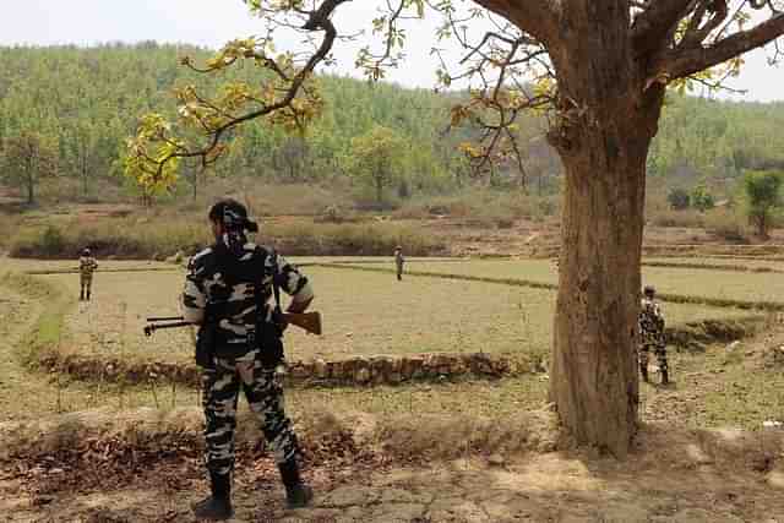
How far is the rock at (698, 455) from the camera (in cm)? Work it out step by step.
Endpoints: (687, 444), (706, 463)
Actual size: about 20.1 cm
Size in pixels = sqrt((706 - 687)^2 + (463 - 444)^2) = 27 px
Focal length: about 690 px
Distance = focal length * actual size / size in pixels = 690 * 20.1 / 27 = 513.7 cm
